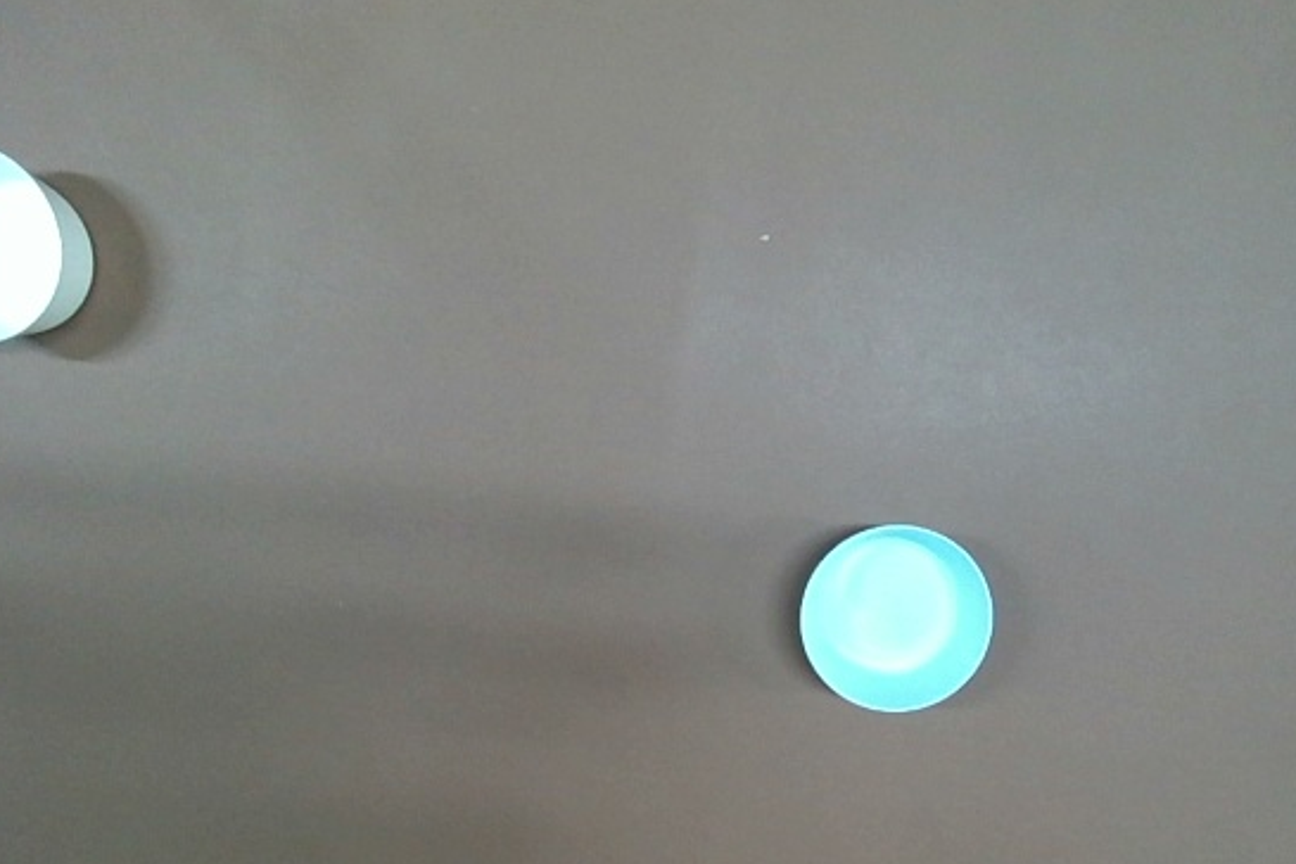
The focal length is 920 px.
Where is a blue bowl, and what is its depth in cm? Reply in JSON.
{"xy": [898, 618], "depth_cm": 60.3}
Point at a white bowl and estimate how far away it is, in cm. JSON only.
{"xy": [5, 240], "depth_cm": 57.1}
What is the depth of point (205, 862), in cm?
66.9
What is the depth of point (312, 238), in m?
0.596
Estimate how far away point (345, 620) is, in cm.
63.5
